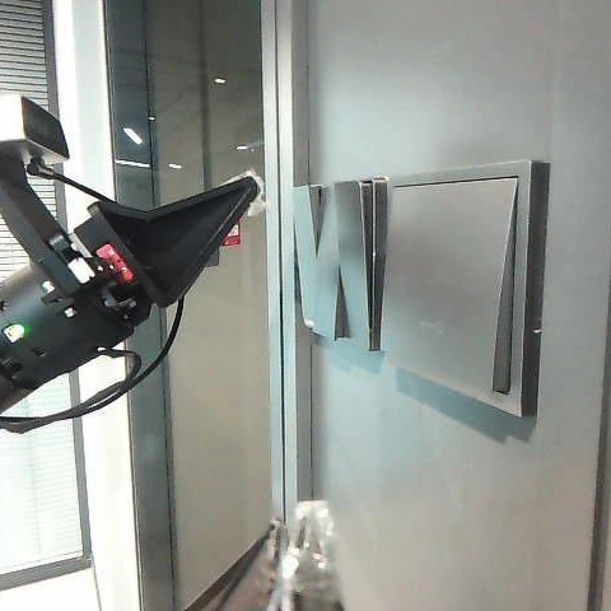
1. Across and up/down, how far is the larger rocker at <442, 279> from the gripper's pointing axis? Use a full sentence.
In the gripper's frame, pointing the fingers straight at the larger rocker at <442, 279> calls for a shift of 4.4 cm right and 3.1 cm down.
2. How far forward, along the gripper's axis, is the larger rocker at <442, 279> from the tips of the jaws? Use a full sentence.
The approach depth from the fingertips to the larger rocker at <442, 279> is about 14.1 cm.
